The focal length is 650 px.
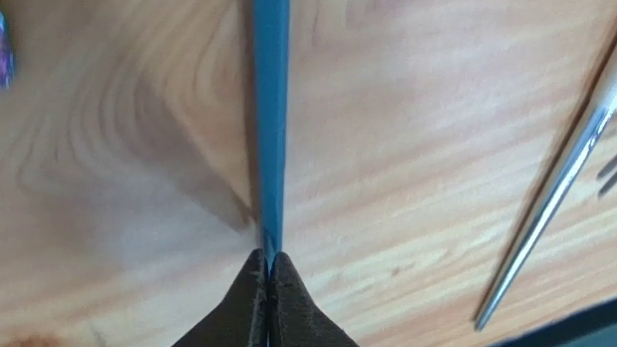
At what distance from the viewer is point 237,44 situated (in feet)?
0.37

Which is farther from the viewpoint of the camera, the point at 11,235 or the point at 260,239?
the point at 260,239

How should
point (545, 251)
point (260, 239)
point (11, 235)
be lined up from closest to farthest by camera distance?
point (11, 235) < point (260, 239) < point (545, 251)

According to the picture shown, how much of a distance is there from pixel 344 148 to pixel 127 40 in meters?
0.05

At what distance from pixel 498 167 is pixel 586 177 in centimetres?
3.1

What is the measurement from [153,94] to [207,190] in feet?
0.10

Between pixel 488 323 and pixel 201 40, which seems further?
pixel 488 323

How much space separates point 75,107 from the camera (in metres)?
0.11

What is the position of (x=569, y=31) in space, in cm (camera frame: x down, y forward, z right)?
(-2.8, 13.3, 5.2)

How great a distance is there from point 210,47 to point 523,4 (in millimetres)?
60

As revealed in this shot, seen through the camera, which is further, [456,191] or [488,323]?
[488,323]

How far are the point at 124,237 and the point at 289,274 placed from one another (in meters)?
0.04

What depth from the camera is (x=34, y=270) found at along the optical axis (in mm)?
141

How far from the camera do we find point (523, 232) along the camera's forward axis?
188mm

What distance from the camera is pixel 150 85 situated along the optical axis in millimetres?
113

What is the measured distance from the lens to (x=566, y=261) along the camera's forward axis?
211mm

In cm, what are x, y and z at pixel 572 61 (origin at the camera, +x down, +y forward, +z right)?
(-2.4, 14.0, 5.6)

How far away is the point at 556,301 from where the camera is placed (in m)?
0.23

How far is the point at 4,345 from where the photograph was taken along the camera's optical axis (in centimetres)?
15.9

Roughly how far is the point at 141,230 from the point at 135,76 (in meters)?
0.04

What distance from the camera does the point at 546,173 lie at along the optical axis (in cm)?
17.0

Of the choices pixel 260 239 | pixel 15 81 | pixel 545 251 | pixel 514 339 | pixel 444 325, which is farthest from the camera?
pixel 514 339

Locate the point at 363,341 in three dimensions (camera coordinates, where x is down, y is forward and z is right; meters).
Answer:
(0.056, 0.214, 0.018)
